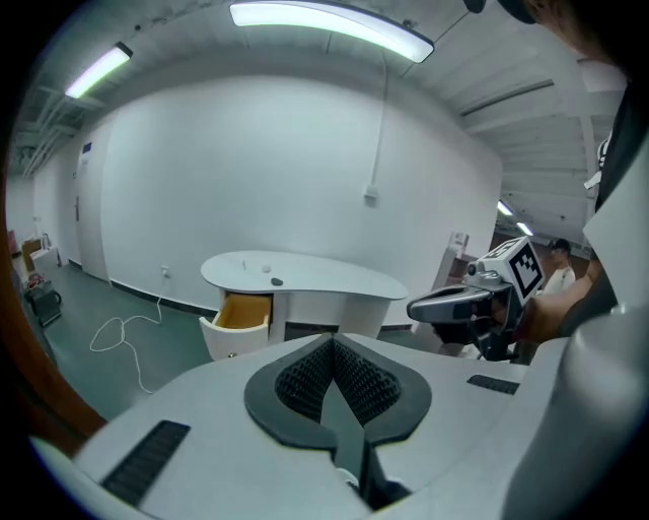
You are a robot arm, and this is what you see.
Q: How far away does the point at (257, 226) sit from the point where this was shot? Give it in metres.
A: 1.112 meters or so.
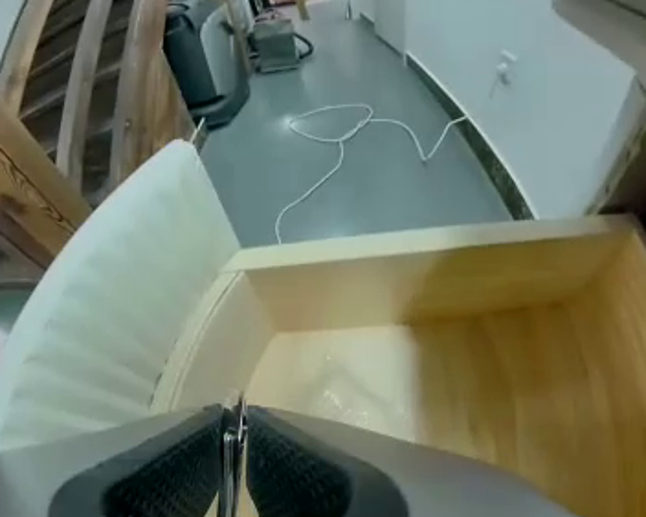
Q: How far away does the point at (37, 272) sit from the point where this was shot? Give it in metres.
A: 0.377 meters or so.
